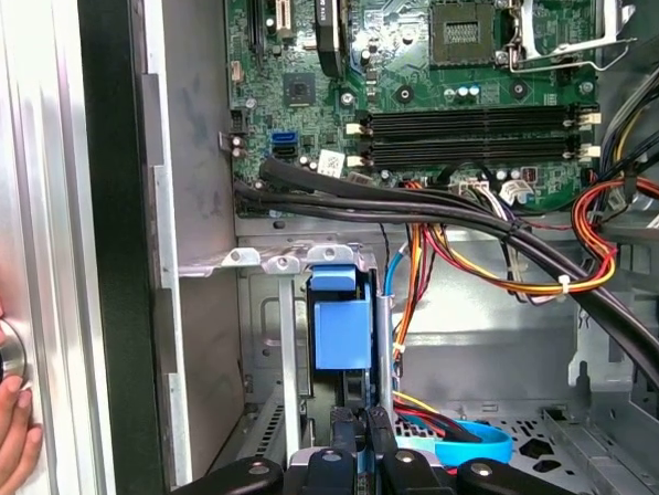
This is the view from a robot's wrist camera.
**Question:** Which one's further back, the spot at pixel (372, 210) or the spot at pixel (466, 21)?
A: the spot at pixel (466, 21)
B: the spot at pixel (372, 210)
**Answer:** A: the spot at pixel (466, 21)

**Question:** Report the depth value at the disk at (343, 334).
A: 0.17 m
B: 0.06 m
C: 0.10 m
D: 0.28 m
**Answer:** A: 0.17 m

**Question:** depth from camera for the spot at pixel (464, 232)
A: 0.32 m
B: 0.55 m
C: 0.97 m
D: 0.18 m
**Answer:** A: 0.32 m

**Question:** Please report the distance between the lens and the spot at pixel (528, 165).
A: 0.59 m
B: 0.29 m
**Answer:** B: 0.29 m

